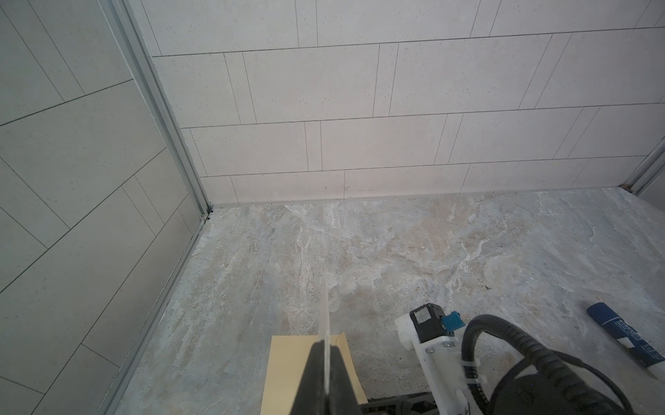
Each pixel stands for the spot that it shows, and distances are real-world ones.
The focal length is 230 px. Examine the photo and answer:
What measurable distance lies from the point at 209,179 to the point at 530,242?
780 millimetres

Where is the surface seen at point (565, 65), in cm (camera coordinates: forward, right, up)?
(48.2, 50.5, 30.2)

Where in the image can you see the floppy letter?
(326,312)

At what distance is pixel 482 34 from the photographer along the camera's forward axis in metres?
0.451

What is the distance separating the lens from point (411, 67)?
482 millimetres

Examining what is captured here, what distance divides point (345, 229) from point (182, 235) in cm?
40.9

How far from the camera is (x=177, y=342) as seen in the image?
37.7 centimetres

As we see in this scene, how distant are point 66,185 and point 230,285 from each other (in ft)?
0.919

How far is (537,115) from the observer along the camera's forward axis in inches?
21.39

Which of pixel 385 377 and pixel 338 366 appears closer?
pixel 338 366

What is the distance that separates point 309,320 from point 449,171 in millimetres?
520

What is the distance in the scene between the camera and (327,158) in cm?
60.2

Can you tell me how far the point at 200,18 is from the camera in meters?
0.429

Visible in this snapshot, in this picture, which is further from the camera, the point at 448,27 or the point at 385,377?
the point at 448,27

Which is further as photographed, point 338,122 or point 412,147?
point 412,147

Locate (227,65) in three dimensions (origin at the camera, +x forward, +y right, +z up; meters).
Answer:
(0.475, -0.193, 0.298)

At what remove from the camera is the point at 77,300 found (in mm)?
340

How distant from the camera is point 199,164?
23.77 inches
